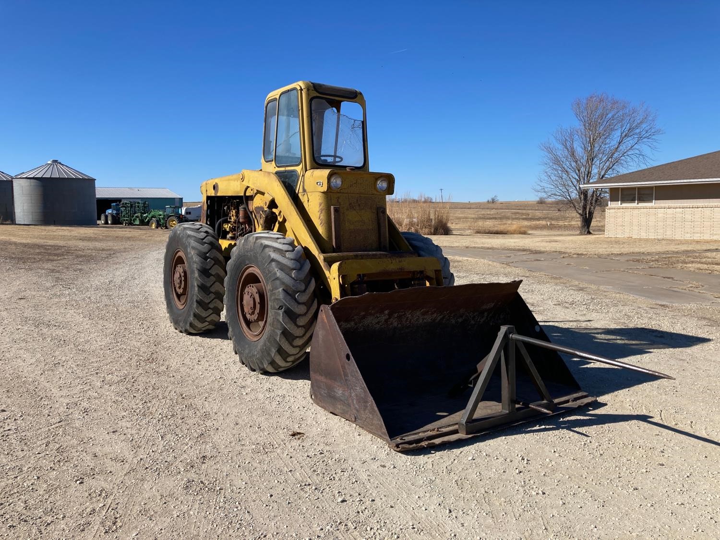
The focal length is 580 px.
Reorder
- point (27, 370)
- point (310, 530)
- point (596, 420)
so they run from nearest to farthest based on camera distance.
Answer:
point (310, 530) < point (596, 420) < point (27, 370)

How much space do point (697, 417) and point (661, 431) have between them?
1.71 ft

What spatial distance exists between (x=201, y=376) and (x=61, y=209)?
45.2 meters

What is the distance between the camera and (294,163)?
6.36m

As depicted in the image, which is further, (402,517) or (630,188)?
(630,188)

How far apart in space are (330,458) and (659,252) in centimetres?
2100

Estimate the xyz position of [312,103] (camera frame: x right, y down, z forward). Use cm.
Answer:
(-51, -180, 627)

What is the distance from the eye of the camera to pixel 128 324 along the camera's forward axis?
8047 millimetres

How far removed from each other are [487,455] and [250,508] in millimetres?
1638

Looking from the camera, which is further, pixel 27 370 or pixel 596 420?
pixel 27 370

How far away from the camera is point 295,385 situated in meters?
5.45

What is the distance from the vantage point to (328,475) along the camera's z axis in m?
3.64

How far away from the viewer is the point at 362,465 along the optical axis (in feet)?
12.4

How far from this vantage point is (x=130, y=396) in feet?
16.6

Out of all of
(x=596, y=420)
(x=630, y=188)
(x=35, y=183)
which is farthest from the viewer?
(x=35, y=183)

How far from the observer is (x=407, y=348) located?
5.18 meters

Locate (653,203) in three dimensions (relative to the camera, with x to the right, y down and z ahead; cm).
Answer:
(1493, -339, 2947)

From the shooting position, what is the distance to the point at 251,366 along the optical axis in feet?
18.5

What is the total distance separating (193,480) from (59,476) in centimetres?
81

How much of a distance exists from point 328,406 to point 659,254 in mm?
19266

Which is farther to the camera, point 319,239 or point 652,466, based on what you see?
point 319,239

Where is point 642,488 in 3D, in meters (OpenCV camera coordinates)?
(1.71, 1.32, 3.49)

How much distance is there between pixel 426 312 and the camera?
516 centimetres
